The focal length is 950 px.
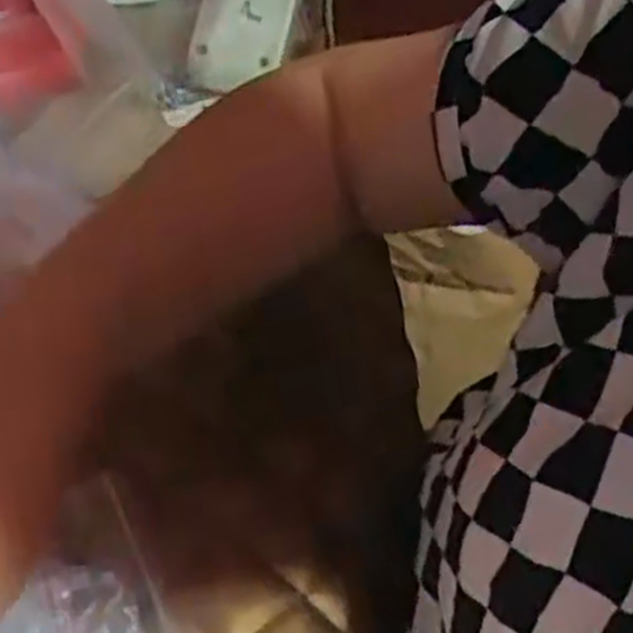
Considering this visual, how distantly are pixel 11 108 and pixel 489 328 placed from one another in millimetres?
455

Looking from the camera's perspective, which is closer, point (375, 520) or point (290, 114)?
point (290, 114)

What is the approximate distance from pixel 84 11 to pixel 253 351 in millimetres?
240

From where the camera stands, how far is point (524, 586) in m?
0.326

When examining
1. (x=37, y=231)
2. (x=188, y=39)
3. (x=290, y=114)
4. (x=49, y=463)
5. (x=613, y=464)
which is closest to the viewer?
(x=49, y=463)

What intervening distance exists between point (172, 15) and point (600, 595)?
0.460 m

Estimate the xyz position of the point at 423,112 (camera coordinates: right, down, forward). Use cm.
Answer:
(4.3, -8.2, 37.5)

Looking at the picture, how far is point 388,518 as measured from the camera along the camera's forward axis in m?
0.466

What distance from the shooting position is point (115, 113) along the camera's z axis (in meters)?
0.578

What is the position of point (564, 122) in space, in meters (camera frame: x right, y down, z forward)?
(0.083, -0.065, 0.316)

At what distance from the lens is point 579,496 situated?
12.14 inches

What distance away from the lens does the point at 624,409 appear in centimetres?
30.1

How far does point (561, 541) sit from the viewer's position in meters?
0.313

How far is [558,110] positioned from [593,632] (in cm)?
16.7

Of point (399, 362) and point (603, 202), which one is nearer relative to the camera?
point (603, 202)

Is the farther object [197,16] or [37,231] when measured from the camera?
[197,16]

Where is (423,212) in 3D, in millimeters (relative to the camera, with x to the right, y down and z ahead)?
(47, -45, 410)

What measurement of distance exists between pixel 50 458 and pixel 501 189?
7.56 inches

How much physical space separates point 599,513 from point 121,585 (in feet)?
0.602

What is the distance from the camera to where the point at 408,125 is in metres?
0.378

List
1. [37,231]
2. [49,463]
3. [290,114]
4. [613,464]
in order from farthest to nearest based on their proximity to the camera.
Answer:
[37,231], [290,114], [613,464], [49,463]

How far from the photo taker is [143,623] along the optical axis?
14.65 inches

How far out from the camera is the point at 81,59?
0.561 metres
